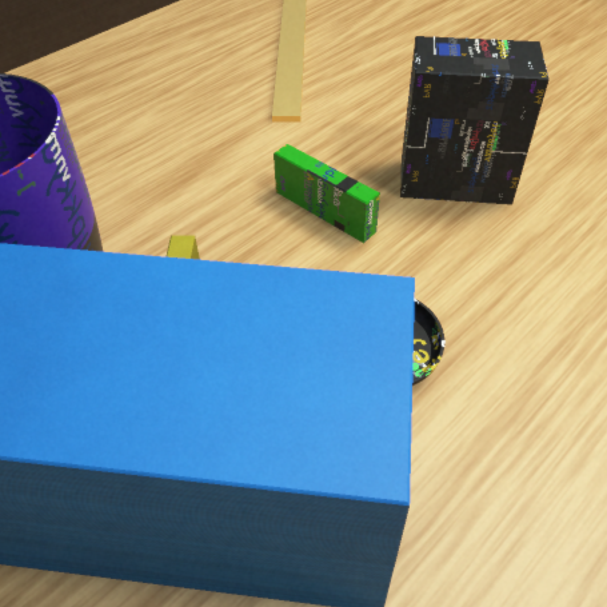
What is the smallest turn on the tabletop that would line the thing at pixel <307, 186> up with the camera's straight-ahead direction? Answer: 47 degrees
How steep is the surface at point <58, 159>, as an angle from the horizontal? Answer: 90 degrees
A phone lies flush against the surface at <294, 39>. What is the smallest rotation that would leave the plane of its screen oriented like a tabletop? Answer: 0 degrees
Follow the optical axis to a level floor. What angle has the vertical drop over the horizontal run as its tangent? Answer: 51 degrees
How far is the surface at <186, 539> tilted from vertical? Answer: 0 degrees
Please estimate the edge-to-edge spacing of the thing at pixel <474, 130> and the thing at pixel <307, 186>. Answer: 35 millimeters
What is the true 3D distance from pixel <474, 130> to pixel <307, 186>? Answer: 103 millimeters
